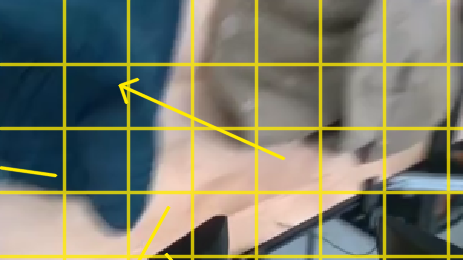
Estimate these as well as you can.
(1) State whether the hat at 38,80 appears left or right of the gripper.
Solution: left
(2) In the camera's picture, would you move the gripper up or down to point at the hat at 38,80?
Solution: up
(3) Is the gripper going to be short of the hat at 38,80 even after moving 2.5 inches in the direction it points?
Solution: yes
